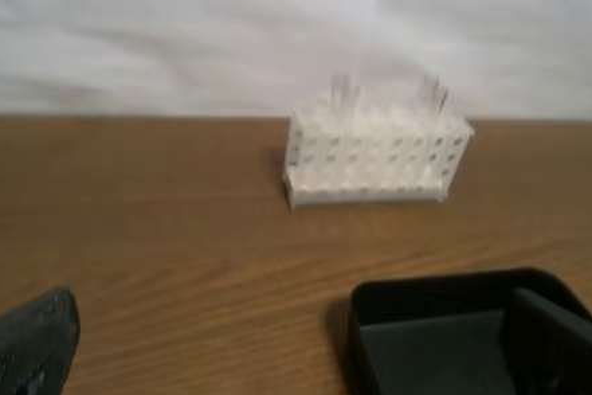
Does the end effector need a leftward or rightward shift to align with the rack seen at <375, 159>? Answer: Right, as far as I can tell.
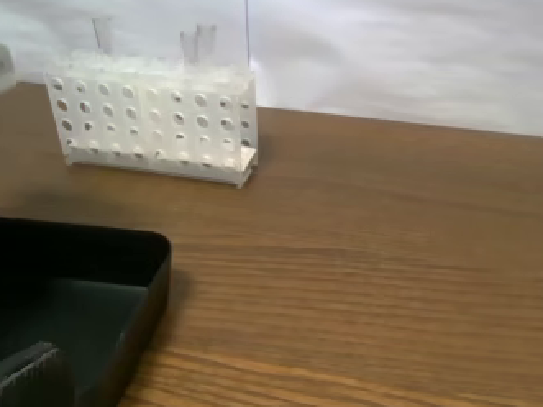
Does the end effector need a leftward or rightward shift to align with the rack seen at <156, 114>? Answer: Left, as far as I can tell.
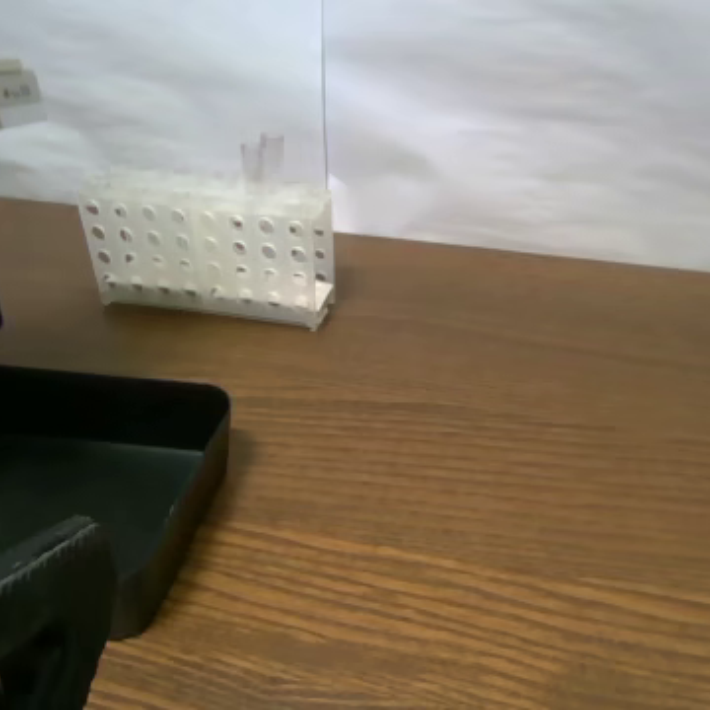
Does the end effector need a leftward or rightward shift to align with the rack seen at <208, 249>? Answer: Left, as far as I can tell.
